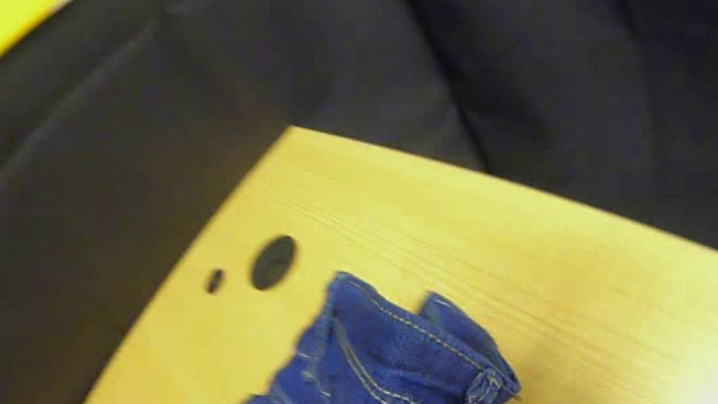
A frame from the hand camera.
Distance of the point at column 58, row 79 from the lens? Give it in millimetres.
291 millimetres
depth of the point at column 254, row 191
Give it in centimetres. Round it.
45 centimetres
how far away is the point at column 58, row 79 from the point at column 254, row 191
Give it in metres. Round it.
0.24 metres
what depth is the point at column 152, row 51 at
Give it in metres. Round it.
0.34 metres
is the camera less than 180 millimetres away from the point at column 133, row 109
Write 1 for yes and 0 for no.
0
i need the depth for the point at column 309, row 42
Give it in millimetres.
458 millimetres
